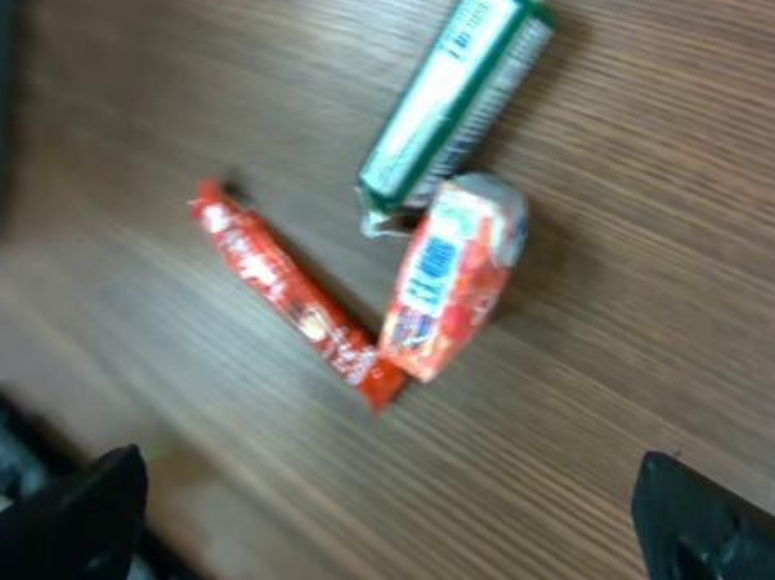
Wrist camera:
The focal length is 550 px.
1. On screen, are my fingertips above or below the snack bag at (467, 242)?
Below.
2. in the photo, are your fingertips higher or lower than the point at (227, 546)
Higher.
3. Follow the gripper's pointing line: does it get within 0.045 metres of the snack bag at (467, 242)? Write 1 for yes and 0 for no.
1
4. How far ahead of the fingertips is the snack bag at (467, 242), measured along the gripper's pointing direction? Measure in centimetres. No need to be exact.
Approximately 10 centimetres.
